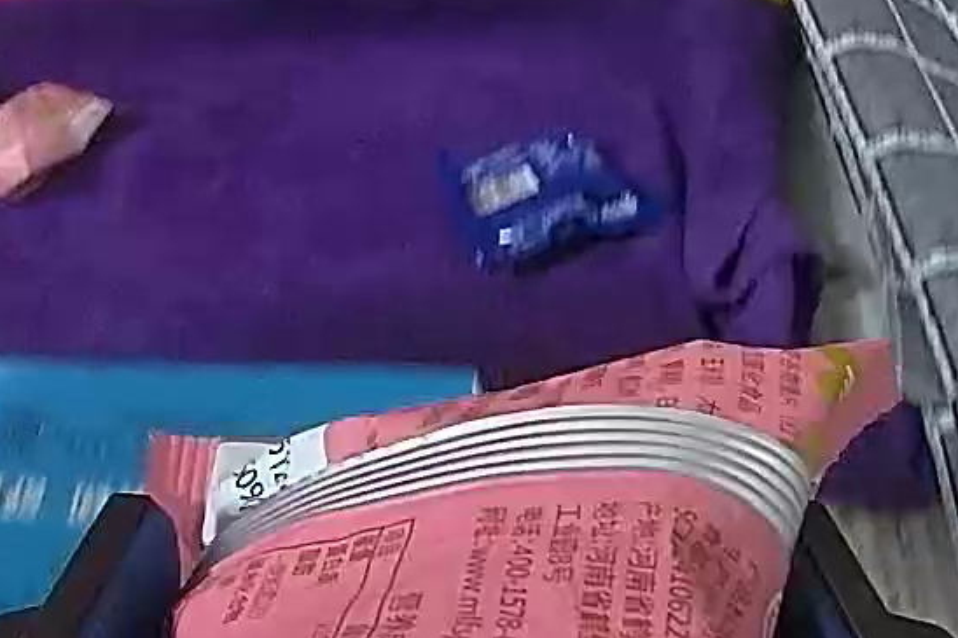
Measuring sideways from the purple towel at (306, 172), which edge of the frame, left or right, could a ruler reach in the shortest distance?
left
Held up as a printed transparency and seen from its printed side, which side of the blue wrapped candy at (534, 198) would the pink candy at (18, 140) be on, right or left?
left
Someone facing the camera is told to glance toward the pink candy at (18, 140). With 12 o'clock straight ahead, should they glance nearer 9 o'clock or 3 o'clock?
3 o'clock
